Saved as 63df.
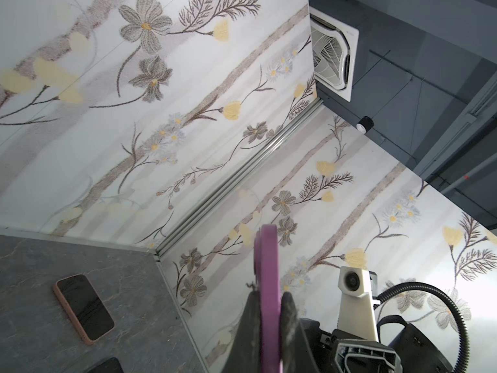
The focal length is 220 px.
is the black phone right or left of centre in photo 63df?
Left.
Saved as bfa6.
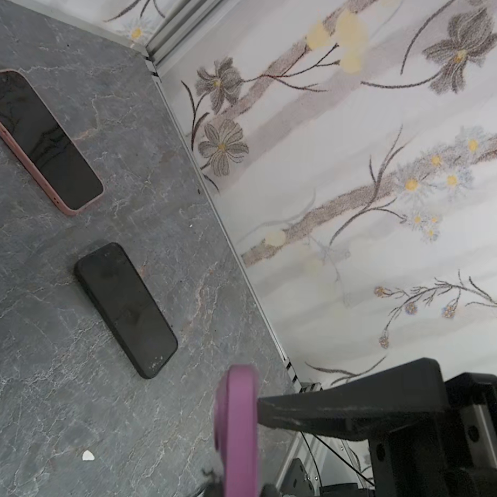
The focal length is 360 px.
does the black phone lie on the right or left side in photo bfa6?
Left.
